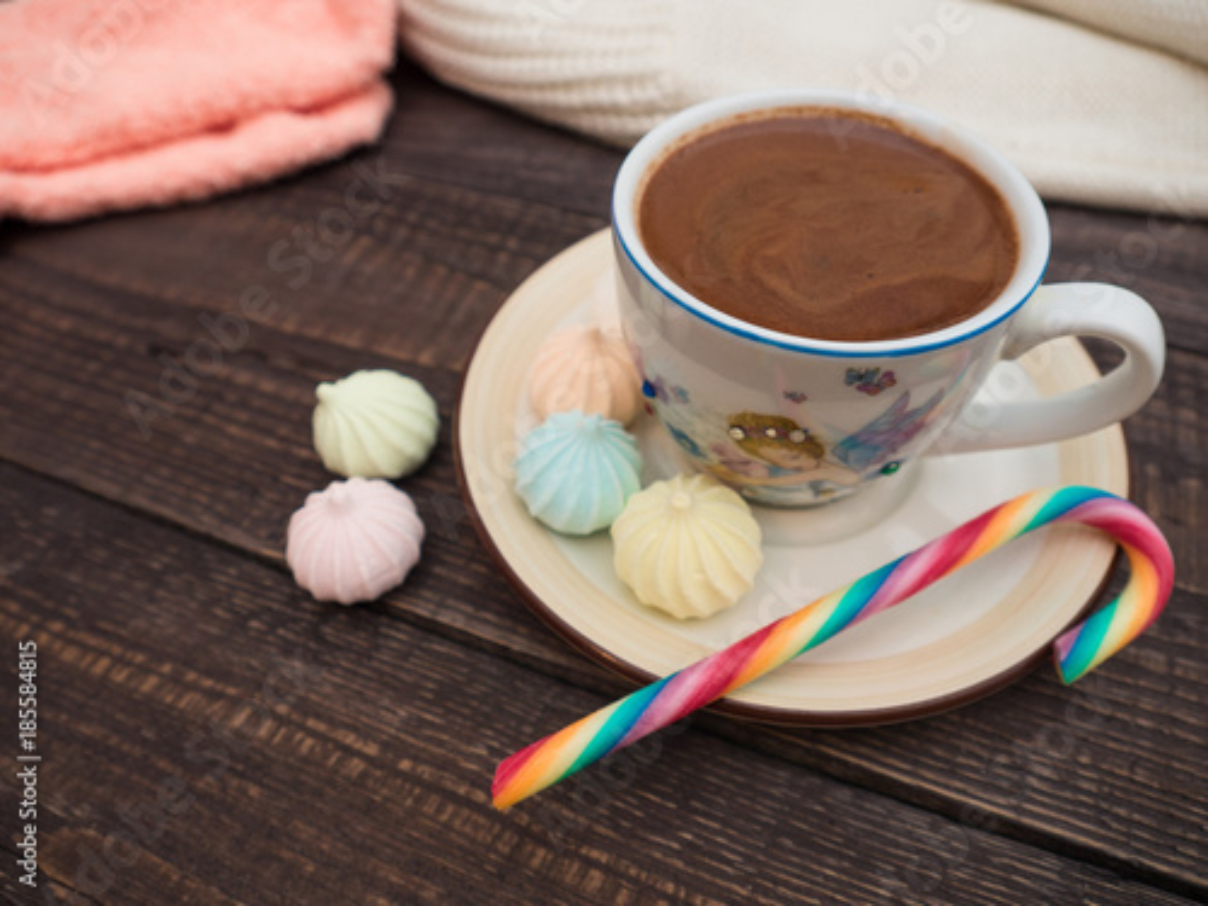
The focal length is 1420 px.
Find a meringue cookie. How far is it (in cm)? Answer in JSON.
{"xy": [687, 547], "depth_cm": 30.4}
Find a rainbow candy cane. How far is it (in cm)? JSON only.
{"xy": [858, 607], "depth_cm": 29.9}
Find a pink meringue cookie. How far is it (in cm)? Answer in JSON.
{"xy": [353, 539], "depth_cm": 32.5}
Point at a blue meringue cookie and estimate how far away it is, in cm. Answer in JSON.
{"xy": [578, 472], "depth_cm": 31.8}
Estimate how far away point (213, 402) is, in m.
0.382
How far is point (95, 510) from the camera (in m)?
0.359
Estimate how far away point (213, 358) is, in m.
0.393
